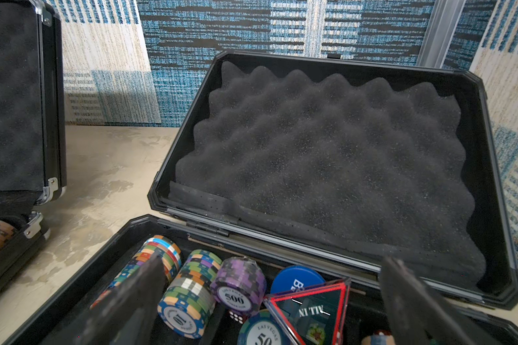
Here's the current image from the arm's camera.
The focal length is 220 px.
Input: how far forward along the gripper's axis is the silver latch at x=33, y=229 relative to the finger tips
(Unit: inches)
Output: I'd say 4.0 inches.
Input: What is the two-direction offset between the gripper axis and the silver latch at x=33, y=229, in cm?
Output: The gripper should go 24.6 centimetres to the left and 8.3 centimetres down.
